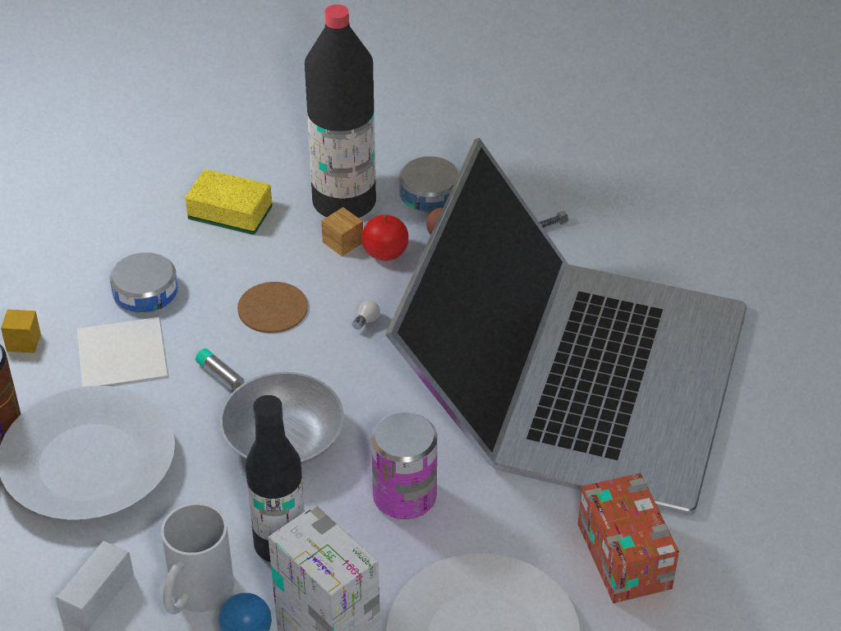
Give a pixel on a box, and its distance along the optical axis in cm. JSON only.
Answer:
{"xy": [627, 537], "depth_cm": 185.2}

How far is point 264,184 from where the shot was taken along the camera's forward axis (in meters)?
2.311

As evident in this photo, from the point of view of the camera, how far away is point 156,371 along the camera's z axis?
2.116 metres

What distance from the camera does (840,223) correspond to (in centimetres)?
231.6

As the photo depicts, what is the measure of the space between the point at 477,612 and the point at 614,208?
70.0 centimetres

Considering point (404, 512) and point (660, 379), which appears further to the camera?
point (660, 379)

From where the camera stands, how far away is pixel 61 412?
2054 mm

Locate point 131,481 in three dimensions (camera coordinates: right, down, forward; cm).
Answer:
(-33.7, 19.4, 198.8)

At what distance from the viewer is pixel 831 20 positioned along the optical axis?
2.648 metres

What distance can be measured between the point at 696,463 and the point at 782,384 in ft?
0.608

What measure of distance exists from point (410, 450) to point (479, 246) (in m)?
0.316

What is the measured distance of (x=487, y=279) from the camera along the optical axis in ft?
6.822

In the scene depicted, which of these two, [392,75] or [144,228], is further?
[392,75]

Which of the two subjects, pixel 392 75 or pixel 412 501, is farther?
pixel 392 75

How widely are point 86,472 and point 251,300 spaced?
33.6 cm

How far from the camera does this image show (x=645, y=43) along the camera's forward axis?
2.607m

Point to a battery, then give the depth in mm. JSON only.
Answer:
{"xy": [219, 369], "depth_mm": 2096}

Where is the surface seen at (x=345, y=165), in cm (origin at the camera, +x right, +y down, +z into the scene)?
(-9.9, -19.8, 225.1)

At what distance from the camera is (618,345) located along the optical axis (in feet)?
7.006
